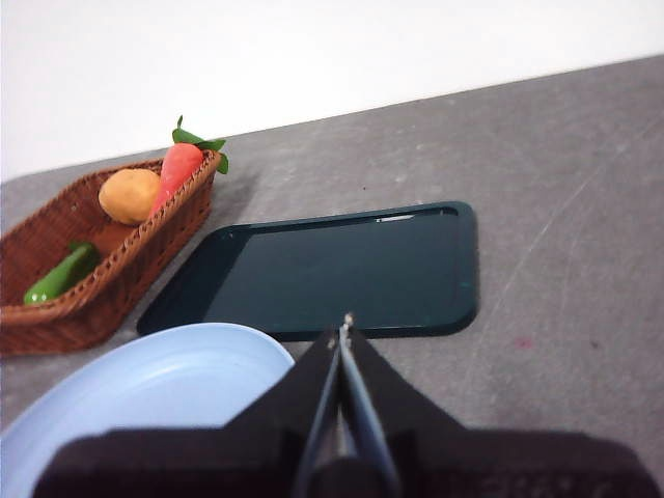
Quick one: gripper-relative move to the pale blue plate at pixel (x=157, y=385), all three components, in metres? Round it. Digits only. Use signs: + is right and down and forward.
-0.13, +0.13, +0.16
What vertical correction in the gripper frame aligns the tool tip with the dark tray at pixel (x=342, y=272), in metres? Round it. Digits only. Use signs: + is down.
+0.08
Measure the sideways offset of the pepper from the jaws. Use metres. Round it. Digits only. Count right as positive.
-0.24
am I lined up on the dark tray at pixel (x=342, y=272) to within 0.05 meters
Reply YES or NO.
NO
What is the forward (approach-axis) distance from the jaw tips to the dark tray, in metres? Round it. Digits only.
0.24
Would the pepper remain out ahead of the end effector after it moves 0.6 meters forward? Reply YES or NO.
NO
